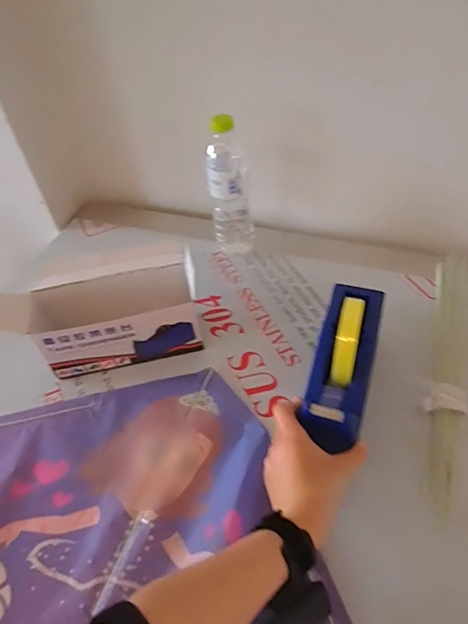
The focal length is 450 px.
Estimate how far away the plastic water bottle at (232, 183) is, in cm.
69.8
